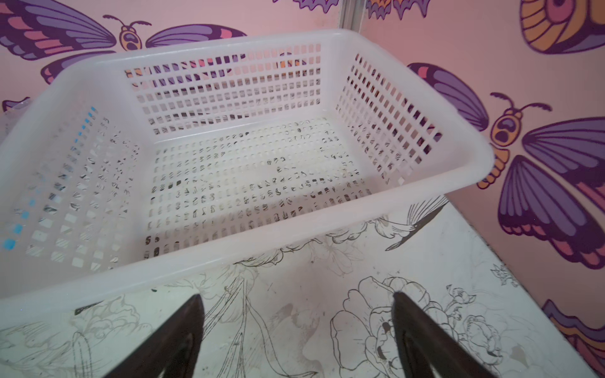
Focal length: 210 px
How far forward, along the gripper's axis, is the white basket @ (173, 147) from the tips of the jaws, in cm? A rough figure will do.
23 centimeters
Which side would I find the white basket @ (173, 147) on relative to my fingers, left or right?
Left
